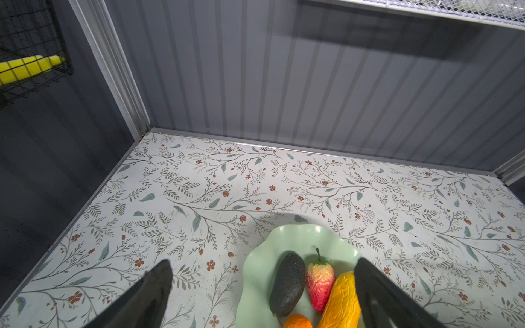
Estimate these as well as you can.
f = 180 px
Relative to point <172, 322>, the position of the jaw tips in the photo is higher.
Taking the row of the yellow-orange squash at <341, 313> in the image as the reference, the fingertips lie above it.
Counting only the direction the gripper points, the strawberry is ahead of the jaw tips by 14 centimeters.
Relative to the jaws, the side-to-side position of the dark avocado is 5 centimeters to the right.
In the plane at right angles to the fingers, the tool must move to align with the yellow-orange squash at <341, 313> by 11 centimeters to the right and 21 centimeters down.
